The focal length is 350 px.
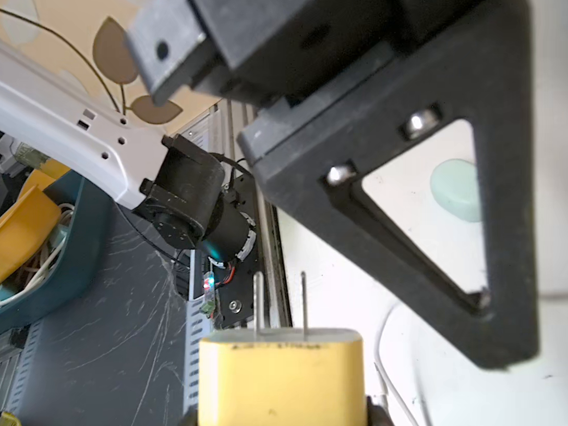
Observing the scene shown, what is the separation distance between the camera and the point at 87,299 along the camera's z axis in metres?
0.550

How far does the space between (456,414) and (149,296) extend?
380 millimetres

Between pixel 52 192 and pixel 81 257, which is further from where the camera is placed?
pixel 52 192

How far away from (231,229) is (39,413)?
15.54 inches

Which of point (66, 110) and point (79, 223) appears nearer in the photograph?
point (66, 110)

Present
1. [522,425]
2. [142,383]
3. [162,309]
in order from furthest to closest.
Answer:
[162,309] → [142,383] → [522,425]

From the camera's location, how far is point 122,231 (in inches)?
23.03

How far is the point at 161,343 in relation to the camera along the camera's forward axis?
1.368 ft

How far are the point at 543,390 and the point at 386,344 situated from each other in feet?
0.344

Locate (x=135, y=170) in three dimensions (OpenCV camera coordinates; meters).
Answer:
(-0.127, -0.033, 0.301)

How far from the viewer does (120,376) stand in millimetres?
430

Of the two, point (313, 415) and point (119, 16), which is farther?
point (119, 16)

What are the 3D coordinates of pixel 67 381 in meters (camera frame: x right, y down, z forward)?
(-0.307, 0.223, 0.480)

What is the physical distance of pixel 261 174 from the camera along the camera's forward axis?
0.102 metres

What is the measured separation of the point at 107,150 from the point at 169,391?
252mm

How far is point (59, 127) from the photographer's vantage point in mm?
272

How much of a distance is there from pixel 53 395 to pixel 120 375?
0.142 metres

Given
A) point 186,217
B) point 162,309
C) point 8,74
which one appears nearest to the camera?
point 8,74

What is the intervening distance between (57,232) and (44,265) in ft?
0.185

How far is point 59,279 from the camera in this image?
1.702 feet

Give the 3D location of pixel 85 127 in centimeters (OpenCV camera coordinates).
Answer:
(-16.0, -6.4, 28.2)

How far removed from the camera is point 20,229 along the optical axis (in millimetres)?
563

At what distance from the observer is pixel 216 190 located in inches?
13.87
